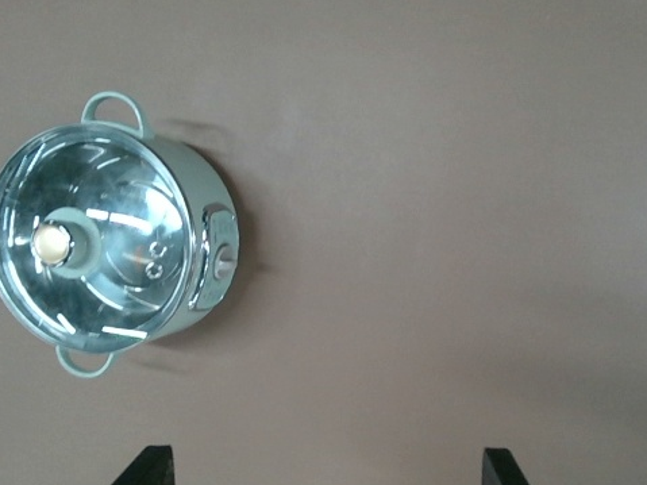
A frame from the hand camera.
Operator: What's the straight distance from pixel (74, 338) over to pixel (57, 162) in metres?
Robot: 0.192 m
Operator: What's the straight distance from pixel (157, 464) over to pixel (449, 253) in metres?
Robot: 0.516 m
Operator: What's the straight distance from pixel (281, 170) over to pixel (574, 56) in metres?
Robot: 0.361 m
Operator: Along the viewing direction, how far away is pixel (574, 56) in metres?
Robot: 0.576 m
